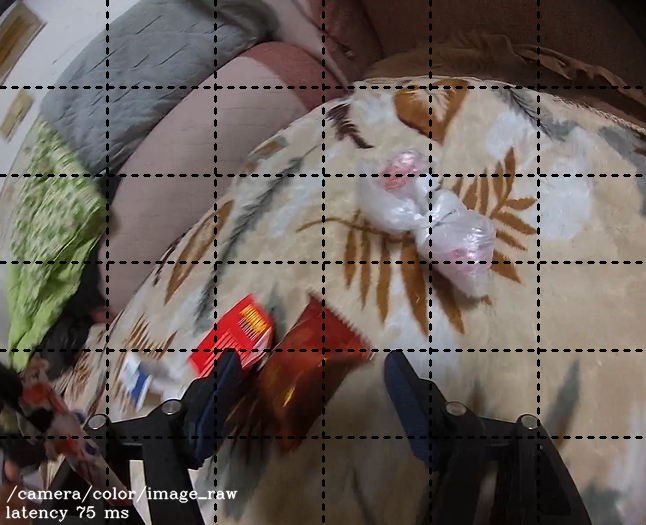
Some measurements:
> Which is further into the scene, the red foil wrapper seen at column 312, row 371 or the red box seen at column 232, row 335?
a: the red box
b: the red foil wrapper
a: the red box
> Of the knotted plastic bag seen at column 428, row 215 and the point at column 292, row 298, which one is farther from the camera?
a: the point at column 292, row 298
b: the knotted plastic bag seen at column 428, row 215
a: the point at column 292, row 298
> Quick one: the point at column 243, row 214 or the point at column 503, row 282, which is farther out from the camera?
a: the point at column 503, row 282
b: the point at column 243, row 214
b: the point at column 243, row 214
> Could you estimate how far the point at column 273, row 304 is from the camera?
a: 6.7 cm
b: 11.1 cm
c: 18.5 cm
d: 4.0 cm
c: 18.5 cm
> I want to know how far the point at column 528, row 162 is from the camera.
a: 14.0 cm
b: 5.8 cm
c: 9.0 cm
a: 14.0 cm
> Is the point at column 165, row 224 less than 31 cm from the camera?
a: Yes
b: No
b: No
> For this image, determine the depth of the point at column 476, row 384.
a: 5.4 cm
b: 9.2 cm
b: 9.2 cm
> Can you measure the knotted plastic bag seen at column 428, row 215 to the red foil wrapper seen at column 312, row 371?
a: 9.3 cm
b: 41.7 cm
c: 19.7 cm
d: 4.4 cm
a: 9.3 cm
